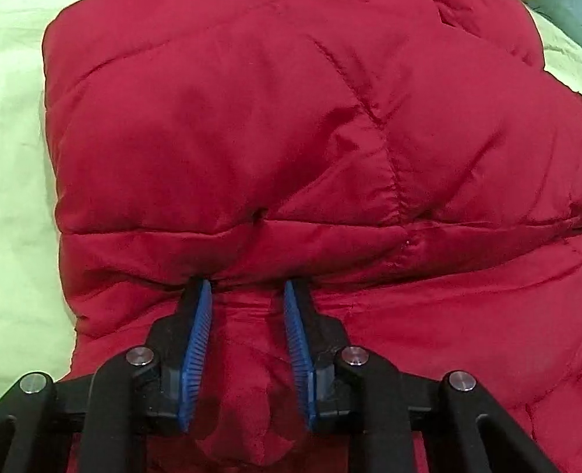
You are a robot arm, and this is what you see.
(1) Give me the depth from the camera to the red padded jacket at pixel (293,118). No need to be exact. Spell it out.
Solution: ten centimetres
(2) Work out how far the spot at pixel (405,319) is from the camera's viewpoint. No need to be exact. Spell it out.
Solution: thirteen centimetres
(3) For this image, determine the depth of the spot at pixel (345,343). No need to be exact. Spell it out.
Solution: nine centimetres
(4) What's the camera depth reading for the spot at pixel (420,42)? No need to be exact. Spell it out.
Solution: twelve centimetres
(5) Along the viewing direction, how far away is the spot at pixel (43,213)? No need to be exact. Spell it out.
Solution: thirteen centimetres
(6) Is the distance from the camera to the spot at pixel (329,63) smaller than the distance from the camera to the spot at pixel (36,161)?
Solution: yes
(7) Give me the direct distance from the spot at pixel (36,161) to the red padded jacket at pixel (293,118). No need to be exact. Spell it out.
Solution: thirteen centimetres
